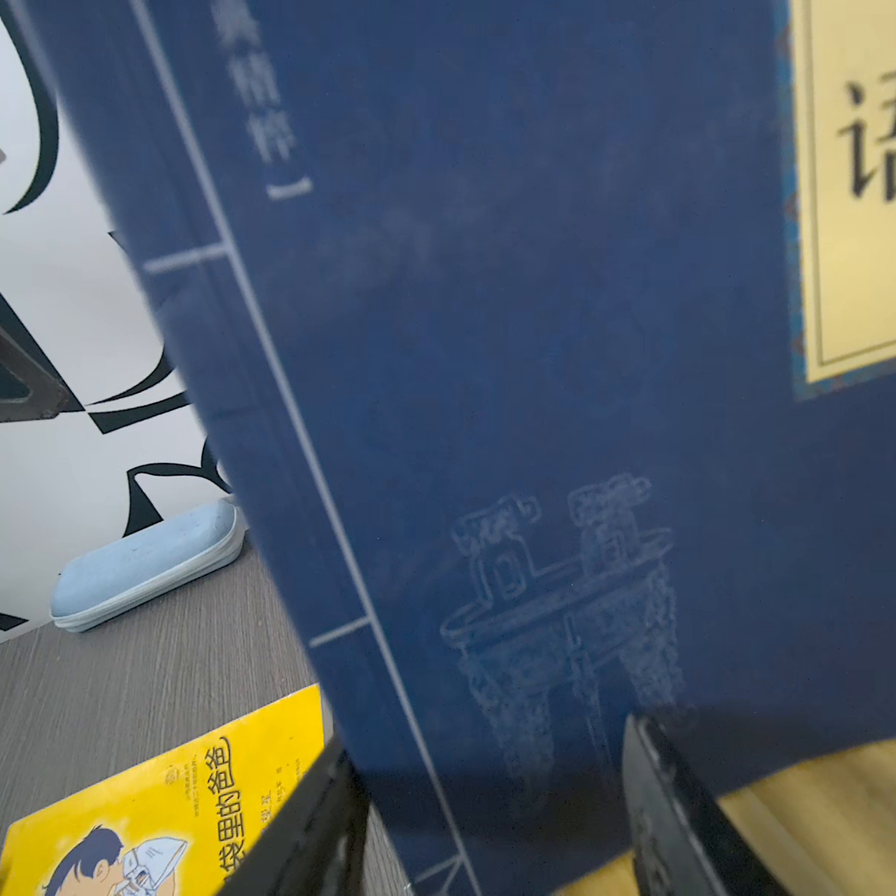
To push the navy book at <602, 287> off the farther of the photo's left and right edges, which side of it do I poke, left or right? right
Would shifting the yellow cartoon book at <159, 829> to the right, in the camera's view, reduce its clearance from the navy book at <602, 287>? yes
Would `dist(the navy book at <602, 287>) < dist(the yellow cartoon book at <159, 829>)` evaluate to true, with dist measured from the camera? yes
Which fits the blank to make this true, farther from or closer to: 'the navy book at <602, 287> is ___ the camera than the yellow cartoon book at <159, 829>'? closer to
